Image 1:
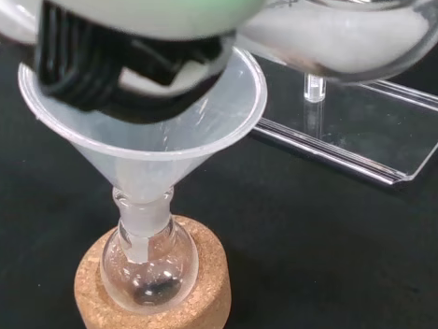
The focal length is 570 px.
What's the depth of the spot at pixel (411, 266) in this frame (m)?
0.318
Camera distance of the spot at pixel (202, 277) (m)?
0.287
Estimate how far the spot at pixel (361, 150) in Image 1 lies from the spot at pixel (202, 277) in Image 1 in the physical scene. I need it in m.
0.163
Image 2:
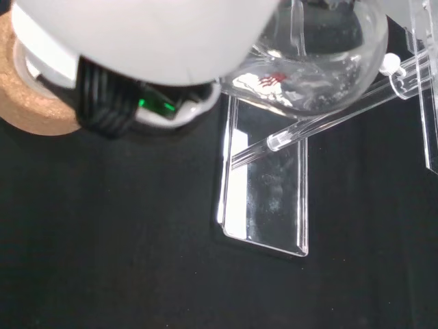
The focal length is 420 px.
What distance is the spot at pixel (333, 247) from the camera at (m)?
0.415
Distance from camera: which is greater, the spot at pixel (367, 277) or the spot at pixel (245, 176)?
spot at pixel (367, 277)
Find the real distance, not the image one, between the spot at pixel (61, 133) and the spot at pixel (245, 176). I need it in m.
0.159
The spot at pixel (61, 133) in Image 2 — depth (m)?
0.277
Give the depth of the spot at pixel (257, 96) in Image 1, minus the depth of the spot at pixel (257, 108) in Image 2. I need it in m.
-0.197
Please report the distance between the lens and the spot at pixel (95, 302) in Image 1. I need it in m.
0.280
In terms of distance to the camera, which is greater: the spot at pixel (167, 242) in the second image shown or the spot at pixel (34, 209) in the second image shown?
spot at pixel (167, 242) in the second image shown
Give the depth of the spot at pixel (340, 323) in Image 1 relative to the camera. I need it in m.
0.295
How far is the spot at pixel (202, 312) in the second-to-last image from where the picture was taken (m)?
0.273
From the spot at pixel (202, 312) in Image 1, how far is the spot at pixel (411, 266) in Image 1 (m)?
0.124
